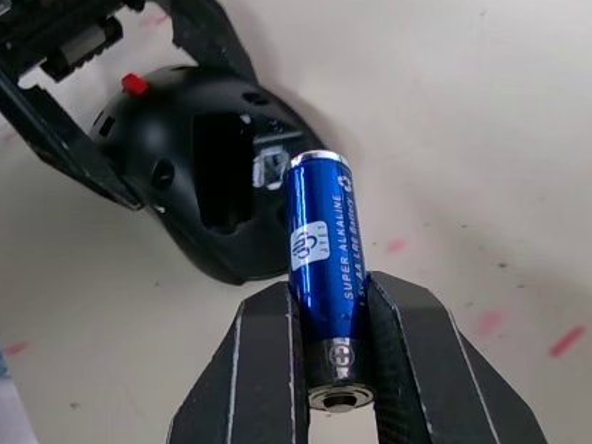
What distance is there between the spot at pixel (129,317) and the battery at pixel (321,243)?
about 4.3in
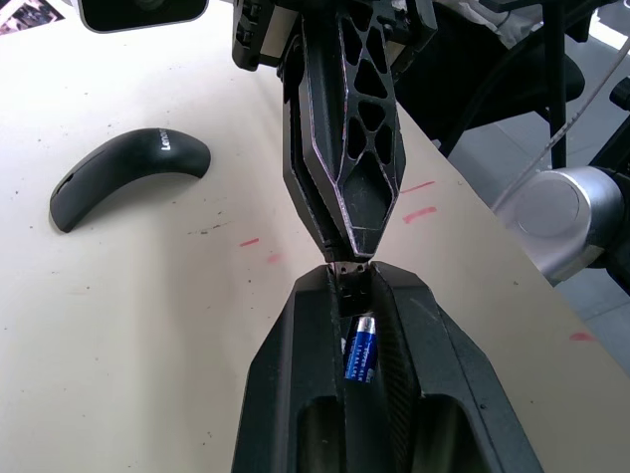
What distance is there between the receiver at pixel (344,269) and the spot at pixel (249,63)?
about 2.9in
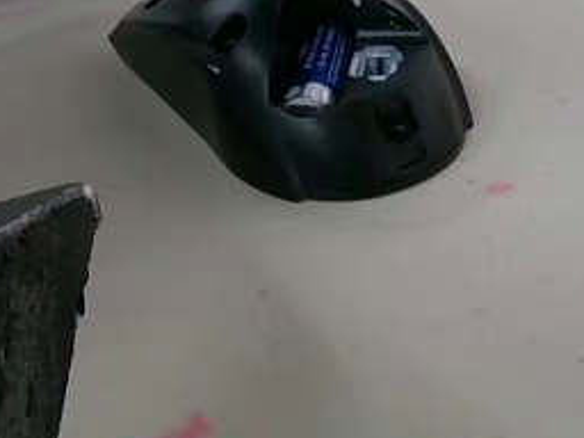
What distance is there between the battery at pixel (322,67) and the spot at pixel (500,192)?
about 1.9in
